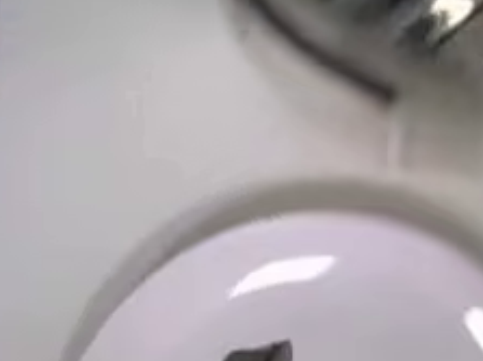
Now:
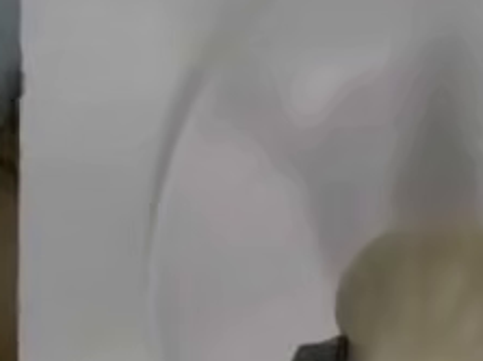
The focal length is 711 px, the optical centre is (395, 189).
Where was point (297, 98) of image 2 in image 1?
[158, 347]
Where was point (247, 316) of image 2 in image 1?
out of view
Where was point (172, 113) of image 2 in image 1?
[68, 352]
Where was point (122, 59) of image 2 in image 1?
[34, 312]
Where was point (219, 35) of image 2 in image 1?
[107, 297]
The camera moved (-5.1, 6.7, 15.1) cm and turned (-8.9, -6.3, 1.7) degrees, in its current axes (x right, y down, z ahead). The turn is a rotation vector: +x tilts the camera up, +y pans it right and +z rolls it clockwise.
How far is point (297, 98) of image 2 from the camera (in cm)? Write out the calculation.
In image 1: (158, 347)
Lens distortion: small
With the camera's turn undone = (158, 347) rotated by (8.9, 6.3, -1.7) degrees = (249, 237)
Disparity in y = 237 - 98 = 139 px
Pixels from centre = 237 - 189 = 48 px
Depth = (focal length * move down - pixels from centre * move ahead) / disparity = (711 * 6.7 - 48 * 15.1) / 139 = (4763.7 - 724.8) / 139 = 4038.9 / 139 = 29.1 cm
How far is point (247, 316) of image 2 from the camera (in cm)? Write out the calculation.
In image 1: out of view, so can't triangulate
Depth ~ 29.3 cm
